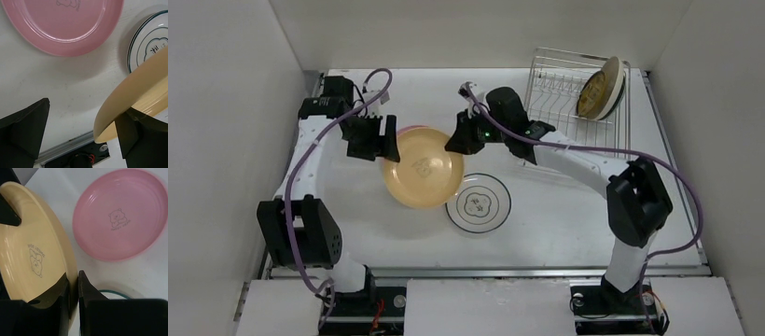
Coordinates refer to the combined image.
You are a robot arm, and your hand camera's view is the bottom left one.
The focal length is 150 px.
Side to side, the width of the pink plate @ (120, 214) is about 199 millimeters.
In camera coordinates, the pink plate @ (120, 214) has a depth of 304 millimeters.
